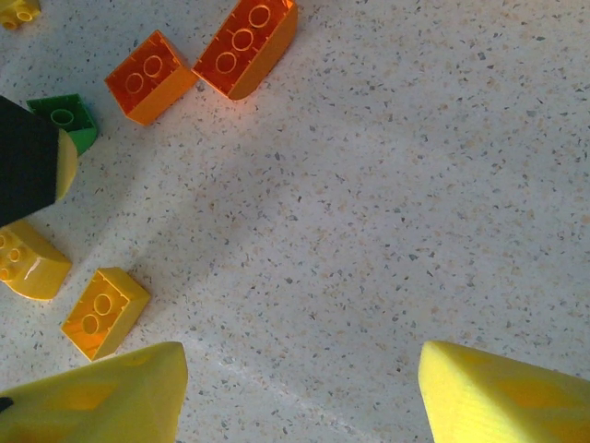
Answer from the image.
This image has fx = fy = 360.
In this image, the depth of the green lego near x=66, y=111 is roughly 24.3 centimetres.
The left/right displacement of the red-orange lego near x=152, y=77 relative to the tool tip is 9.1 centimetres to the left.
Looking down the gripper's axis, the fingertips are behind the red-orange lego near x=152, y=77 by 16.9 centimetres.
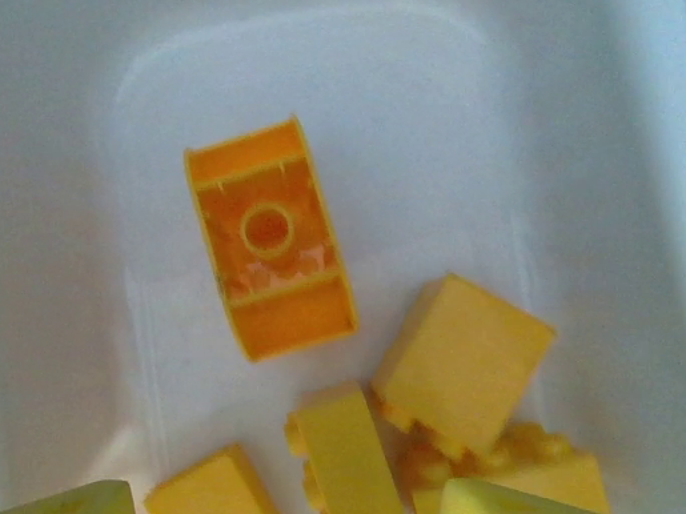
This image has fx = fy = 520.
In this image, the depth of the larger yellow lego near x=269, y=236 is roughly 13.3 centimetres.
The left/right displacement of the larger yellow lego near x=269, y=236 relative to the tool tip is 0.4 centimetres to the left.
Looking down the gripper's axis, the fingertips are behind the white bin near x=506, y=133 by 10.9 centimetres.
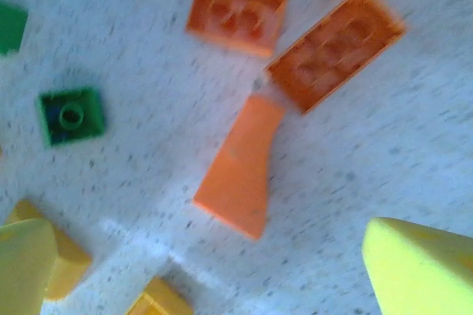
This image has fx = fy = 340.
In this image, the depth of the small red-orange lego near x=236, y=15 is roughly 18.0 centimetres.
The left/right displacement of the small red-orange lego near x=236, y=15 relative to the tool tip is 1.5 centimetres to the right.
